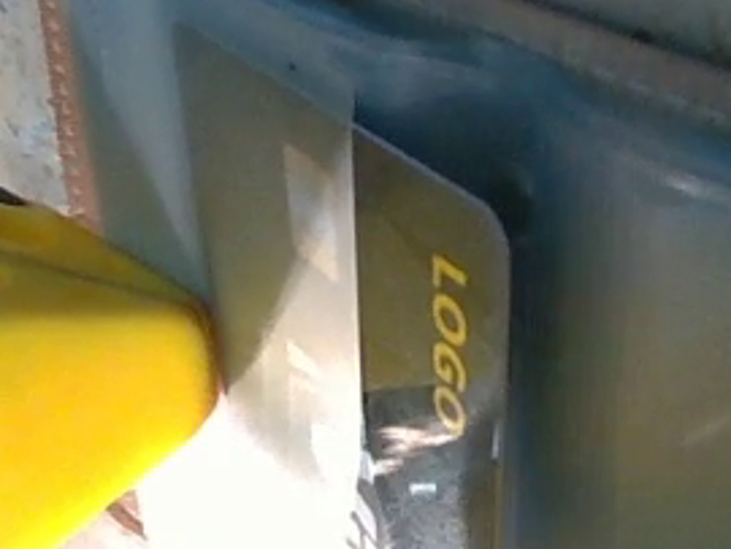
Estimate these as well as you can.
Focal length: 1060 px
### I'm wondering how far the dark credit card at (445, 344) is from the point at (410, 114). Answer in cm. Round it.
2 cm

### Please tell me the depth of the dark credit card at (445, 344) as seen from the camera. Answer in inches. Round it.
3 in

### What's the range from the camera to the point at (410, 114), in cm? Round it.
9 cm

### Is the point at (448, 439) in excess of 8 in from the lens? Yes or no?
No

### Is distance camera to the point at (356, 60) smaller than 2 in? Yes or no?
No

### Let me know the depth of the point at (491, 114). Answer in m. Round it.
0.08 m

